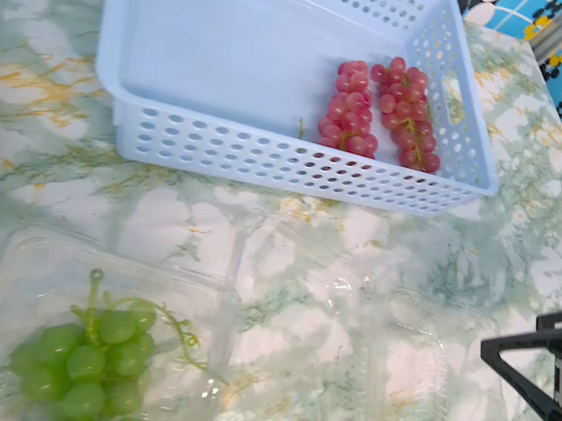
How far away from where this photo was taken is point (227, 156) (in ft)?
1.025

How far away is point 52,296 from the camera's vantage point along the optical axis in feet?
0.892

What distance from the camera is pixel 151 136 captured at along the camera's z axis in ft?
0.948

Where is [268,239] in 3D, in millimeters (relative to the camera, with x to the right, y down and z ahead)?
(-7, 24, 346)

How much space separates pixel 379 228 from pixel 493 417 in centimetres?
21.2

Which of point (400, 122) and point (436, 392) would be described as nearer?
point (436, 392)

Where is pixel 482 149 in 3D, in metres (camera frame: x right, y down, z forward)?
(0.203, -0.057, 0.386)

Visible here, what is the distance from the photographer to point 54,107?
0.318 metres

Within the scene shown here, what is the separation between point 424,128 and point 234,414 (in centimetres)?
33.8

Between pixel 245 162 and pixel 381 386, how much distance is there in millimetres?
212

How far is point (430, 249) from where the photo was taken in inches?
16.56

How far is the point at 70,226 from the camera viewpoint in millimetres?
291

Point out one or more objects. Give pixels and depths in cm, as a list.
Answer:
- light-blue perforated basket [267,154]: 30.9 cm

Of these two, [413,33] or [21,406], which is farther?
[413,33]

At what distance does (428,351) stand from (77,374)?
0.290m

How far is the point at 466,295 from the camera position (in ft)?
1.359

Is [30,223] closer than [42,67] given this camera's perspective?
Yes

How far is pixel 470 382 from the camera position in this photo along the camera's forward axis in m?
0.372
